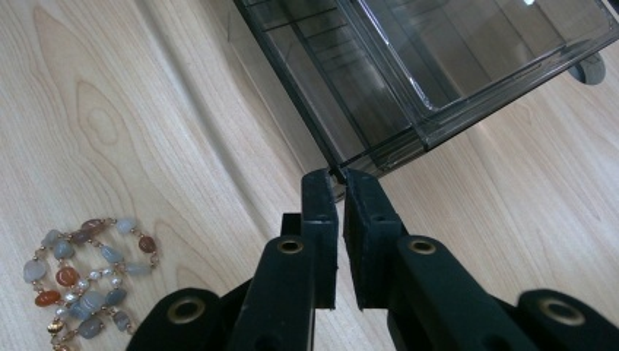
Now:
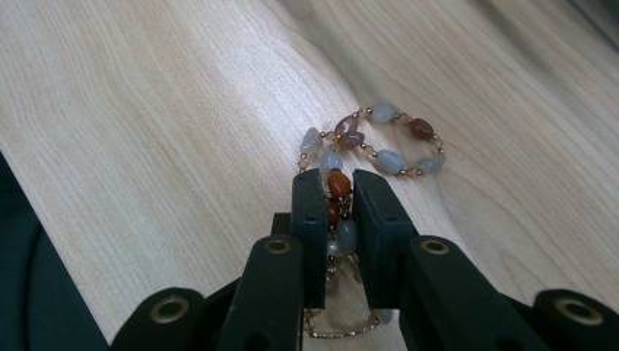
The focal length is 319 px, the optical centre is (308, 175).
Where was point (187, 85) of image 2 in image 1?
out of view
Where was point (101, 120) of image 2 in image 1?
out of view
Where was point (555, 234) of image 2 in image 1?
hidden
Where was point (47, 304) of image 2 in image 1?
out of view
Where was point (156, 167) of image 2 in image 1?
out of view
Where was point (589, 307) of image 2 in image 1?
on the gripper
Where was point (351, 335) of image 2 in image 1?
out of view
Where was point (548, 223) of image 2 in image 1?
hidden
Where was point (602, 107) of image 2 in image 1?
hidden
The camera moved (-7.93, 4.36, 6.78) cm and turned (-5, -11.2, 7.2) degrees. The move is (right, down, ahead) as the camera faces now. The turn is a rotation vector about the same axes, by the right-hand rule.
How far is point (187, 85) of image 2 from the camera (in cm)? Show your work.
Same point in image 1: out of view, so can't triangulate
Estimated depth ≈ 12.8 cm
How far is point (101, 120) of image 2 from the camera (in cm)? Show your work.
Same point in image 1: out of view, so can't triangulate
Estimated depth ≈ 12.5 cm
